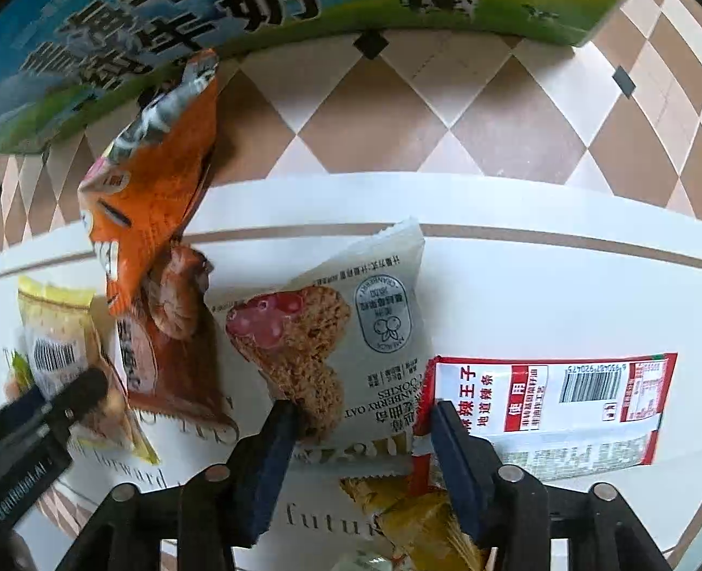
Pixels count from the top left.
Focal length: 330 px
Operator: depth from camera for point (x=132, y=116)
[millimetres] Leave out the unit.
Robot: 130
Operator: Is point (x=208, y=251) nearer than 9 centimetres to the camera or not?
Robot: No
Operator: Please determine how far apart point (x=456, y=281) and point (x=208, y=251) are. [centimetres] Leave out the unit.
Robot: 9.8
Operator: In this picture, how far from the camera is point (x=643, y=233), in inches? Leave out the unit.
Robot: 3.9
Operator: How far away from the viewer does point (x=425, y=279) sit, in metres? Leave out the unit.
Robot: 0.117
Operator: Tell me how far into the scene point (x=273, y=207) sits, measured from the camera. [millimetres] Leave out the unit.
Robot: 123
